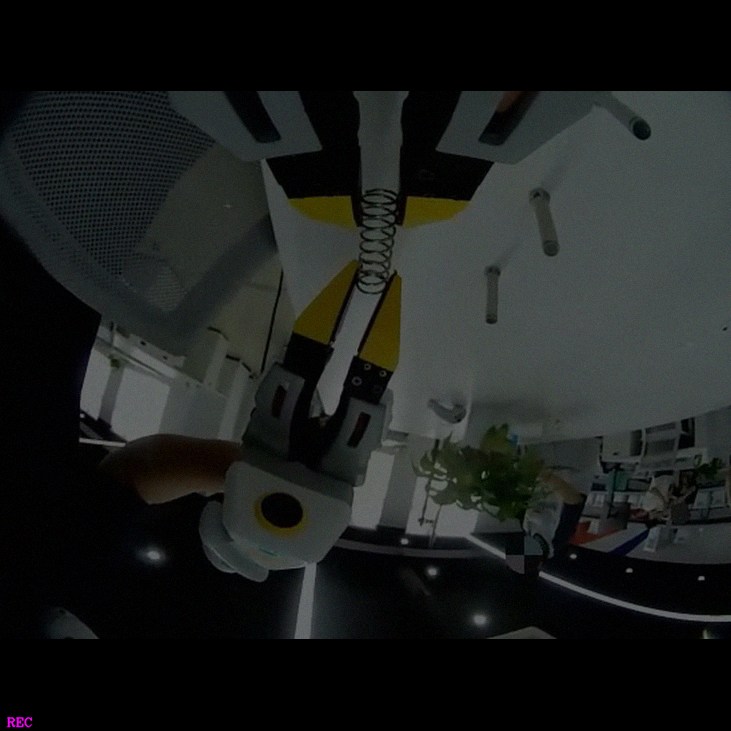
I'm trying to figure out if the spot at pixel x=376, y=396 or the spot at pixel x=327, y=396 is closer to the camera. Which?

spot at pixel x=376, y=396

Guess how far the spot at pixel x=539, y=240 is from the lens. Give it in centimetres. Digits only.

18.8

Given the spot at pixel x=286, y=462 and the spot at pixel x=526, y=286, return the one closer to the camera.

spot at pixel x=286, y=462

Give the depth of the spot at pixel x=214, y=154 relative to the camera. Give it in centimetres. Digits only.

16.1

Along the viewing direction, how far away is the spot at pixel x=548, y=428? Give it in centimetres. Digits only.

69.1

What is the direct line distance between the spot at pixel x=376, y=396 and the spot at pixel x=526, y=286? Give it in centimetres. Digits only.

21.2

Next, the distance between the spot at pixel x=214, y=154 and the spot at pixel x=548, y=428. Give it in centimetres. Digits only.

92.8

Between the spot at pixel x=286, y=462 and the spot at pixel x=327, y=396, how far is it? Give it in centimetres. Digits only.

100.7

